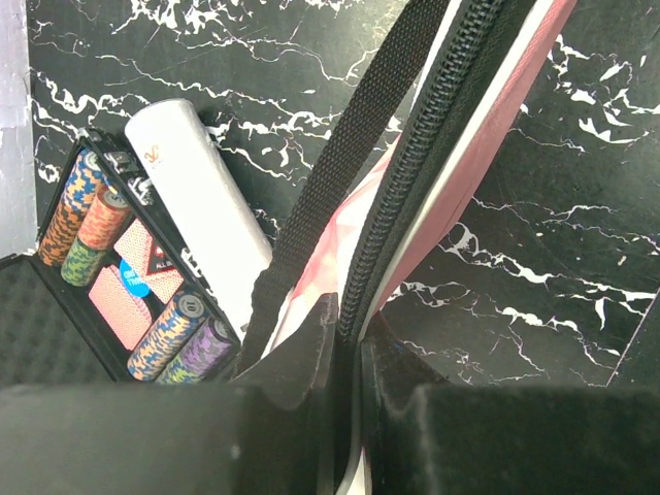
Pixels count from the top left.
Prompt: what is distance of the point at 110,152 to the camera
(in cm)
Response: 48.3cm

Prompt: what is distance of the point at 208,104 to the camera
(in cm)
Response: 43.4cm

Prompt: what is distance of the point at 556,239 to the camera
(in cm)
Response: 30.3cm

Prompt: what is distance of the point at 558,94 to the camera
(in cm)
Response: 28.2cm

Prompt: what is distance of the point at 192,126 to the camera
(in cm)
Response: 38.1cm

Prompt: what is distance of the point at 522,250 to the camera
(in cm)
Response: 31.6cm

